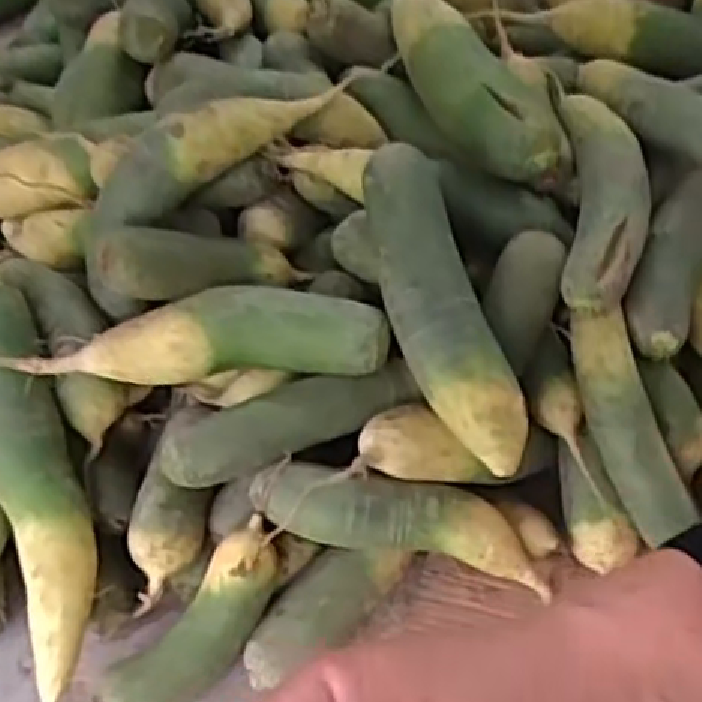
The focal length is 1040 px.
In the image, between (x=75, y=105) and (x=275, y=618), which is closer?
(x=275, y=618)

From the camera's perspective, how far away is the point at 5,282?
76.5 centimetres

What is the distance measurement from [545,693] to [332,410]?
473 mm

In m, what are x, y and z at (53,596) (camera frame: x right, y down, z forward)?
(-0.198, 0.165, 0.712)

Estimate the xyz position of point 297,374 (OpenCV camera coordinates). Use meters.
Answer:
(-0.038, 0.017, 0.765)

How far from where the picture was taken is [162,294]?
75.8 centimetres

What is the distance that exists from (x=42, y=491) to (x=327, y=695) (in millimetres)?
473

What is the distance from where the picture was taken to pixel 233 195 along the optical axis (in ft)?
2.71

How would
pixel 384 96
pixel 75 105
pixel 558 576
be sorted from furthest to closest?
1. pixel 75 105
2. pixel 384 96
3. pixel 558 576

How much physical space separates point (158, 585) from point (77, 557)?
0.06 m

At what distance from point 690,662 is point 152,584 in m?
0.50

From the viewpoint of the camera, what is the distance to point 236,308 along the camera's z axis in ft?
2.42

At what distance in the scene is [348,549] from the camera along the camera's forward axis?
0.75 meters

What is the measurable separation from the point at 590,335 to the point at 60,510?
39.3cm

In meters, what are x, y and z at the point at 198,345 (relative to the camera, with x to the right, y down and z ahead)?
(-0.105, -0.003, 0.742)

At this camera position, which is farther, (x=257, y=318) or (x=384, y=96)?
(x=384, y=96)

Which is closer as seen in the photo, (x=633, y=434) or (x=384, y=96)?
(x=633, y=434)

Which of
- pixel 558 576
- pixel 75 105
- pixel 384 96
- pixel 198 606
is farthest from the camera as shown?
pixel 75 105

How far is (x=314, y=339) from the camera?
74.1 centimetres

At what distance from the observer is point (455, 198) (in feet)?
2.68

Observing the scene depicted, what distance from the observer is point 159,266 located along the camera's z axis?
0.75m

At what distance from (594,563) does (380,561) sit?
166mm

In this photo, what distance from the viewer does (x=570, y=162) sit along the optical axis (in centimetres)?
85.2
